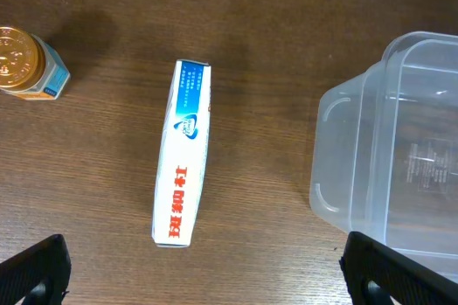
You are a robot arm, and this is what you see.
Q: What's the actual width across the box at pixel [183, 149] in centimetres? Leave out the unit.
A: 3.1
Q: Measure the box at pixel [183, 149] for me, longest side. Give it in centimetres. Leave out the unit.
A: 12.2
